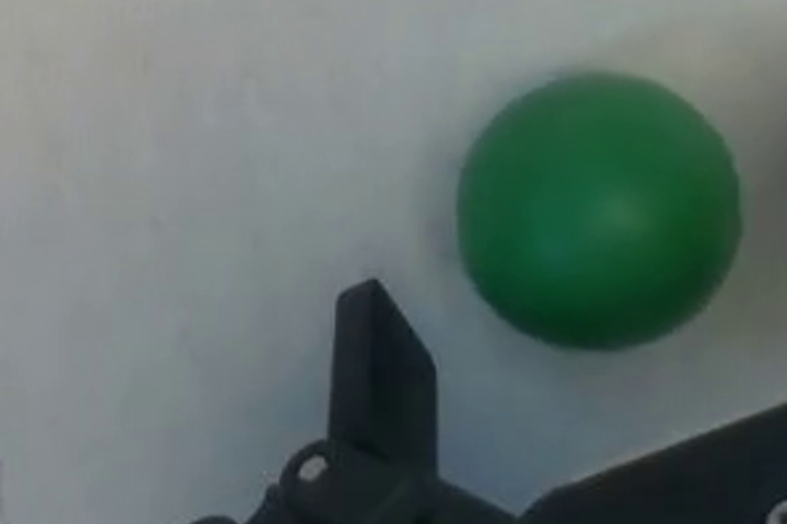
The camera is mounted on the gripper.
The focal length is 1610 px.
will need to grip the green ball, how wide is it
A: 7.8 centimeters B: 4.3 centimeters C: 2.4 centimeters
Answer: B
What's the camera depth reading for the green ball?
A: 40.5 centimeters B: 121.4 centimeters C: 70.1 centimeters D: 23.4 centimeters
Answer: D
